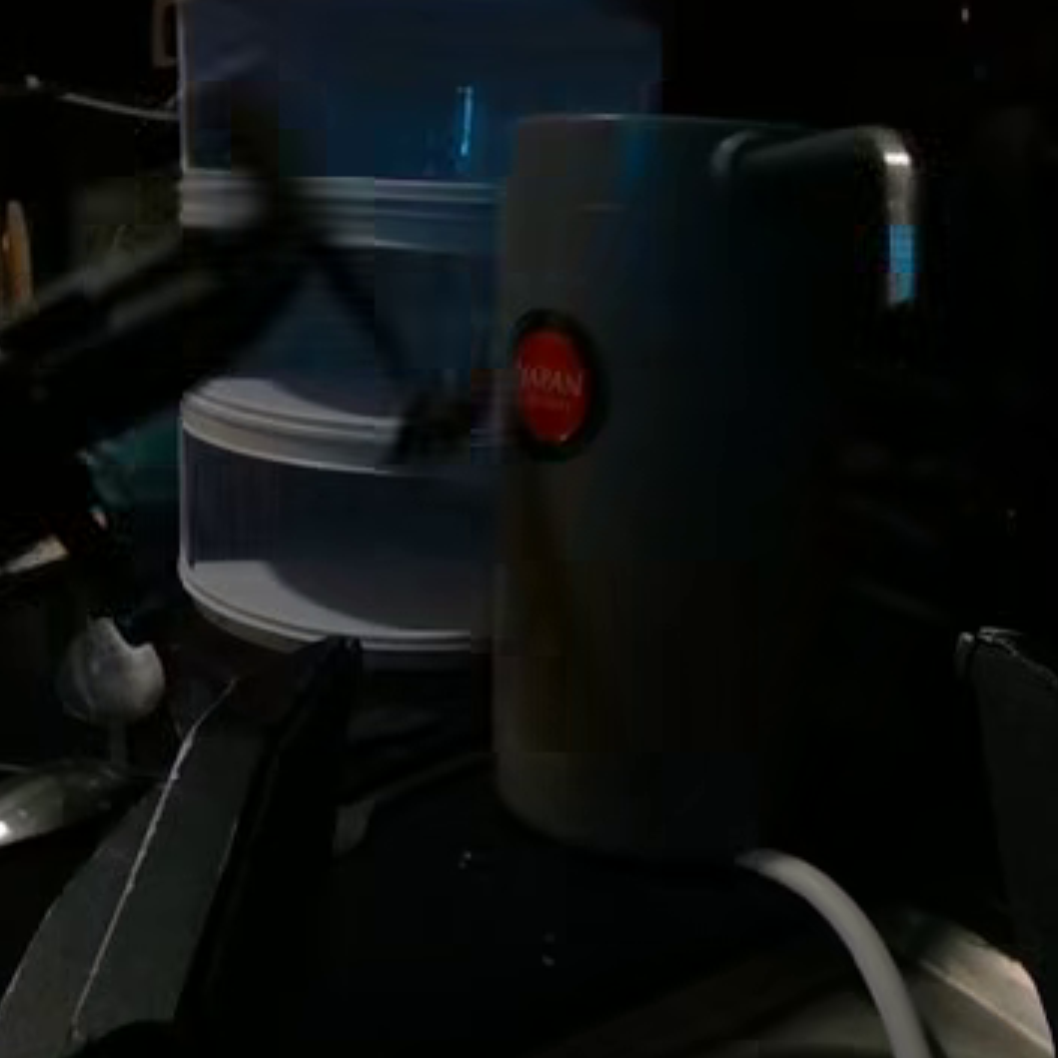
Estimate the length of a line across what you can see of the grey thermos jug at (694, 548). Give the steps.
Real size ≈ 23.2 cm
Endpoints: (681, 858), (713, 122)
Size in pixels = √((713 − 681)² + (858 − 122)²) = 737 px
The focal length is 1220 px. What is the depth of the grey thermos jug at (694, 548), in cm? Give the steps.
Distance = focal length × real size / size in pixels = 1220 × 23.2 / 737 = 38.4 cm
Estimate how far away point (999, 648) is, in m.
0.103
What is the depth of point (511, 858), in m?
0.404
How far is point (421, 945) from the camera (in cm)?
35.9
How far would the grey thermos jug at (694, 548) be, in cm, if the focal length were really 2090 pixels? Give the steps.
Distance = focal length × real size / size in pixels = 2090 × 23.2 / 737 = 65.8 cm
